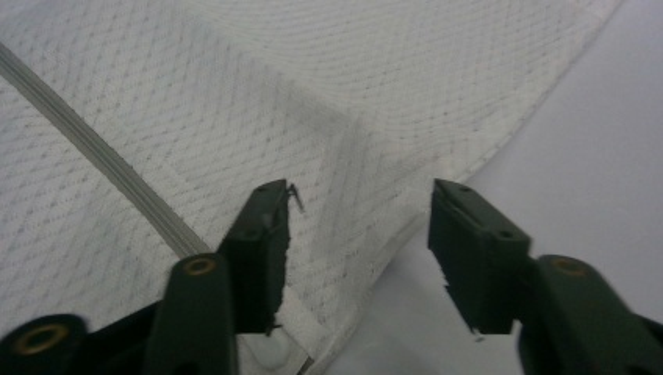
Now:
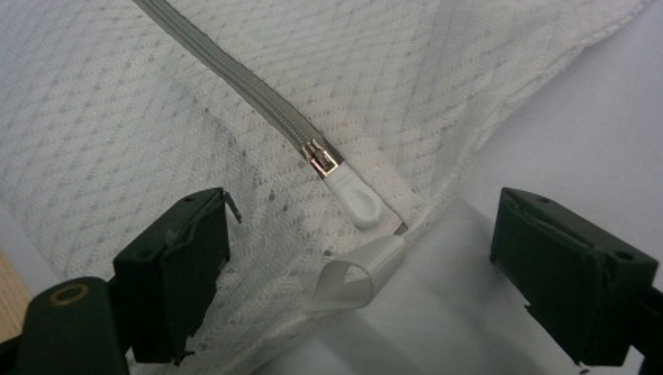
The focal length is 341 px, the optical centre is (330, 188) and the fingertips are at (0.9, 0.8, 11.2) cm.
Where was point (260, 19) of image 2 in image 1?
[183, 150]
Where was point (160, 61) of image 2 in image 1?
[86, 197]
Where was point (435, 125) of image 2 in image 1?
[340, 254]
